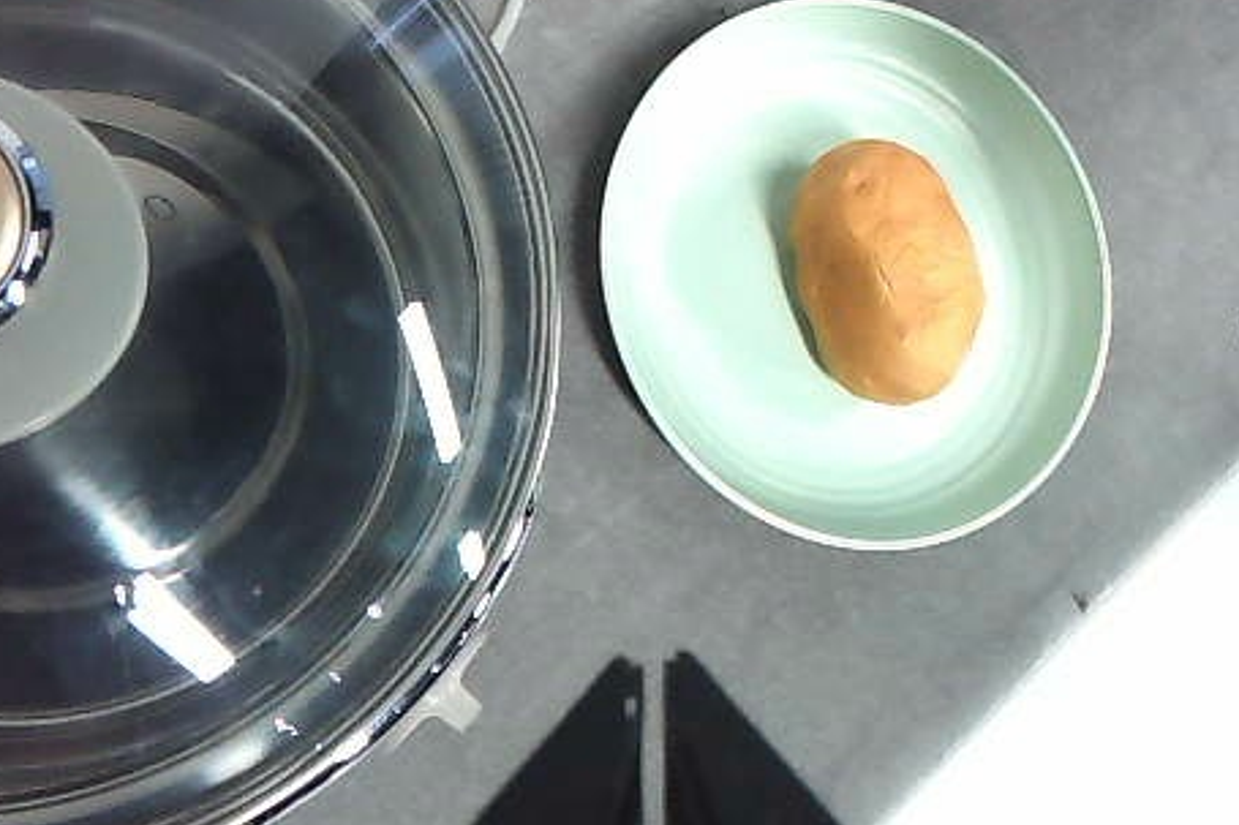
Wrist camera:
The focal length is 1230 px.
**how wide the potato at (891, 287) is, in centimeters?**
The potato at (891, 287): about 6.1 centimeters.

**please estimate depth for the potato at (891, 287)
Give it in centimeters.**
Maybe 42.1 centimeters.

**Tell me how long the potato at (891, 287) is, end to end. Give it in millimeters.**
It comes to about 95 millimeters.

